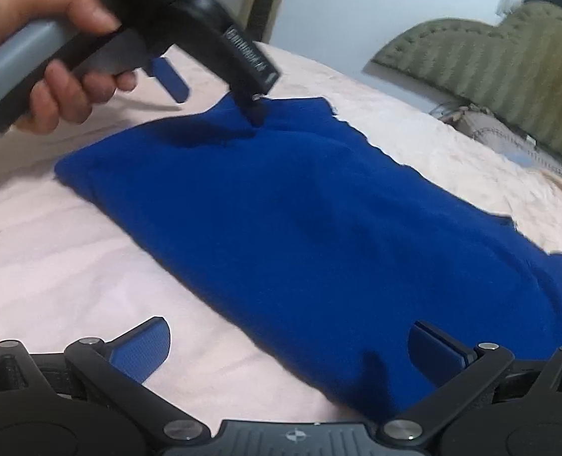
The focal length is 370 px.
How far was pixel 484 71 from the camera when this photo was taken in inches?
45.60

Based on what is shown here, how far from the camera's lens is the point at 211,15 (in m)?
0.18

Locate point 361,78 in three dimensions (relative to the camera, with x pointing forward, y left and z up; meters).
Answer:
(1.368, -0.313, 0.590)

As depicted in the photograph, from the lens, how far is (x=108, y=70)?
0.617 ft

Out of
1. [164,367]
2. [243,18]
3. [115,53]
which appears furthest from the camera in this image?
[243,18]

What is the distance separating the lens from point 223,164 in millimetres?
255

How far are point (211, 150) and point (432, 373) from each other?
21.4 cm

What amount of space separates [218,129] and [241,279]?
0.496 feet

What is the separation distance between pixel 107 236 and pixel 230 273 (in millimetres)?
73

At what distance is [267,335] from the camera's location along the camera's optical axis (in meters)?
0.17

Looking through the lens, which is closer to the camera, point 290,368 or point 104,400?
point 104,400

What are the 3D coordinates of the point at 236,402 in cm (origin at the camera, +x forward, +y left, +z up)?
(14.0, 1.9, -7.1)

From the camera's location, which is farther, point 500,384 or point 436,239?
point 436,239

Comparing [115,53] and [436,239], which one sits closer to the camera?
[115,53]

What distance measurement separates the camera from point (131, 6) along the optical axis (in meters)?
0.17

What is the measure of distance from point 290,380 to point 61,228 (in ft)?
0.48

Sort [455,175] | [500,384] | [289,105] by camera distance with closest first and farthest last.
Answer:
[500,384], [289,105], [455,175]

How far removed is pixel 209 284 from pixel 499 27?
1434mm

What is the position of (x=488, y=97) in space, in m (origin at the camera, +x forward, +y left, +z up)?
(1.201, -0.781, 0.501)

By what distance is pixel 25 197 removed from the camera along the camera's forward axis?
194 millimetres

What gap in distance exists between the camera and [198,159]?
25.6 cm

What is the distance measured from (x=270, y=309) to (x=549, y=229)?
41.4 centimetres

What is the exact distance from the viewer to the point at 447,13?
1125 millimetres
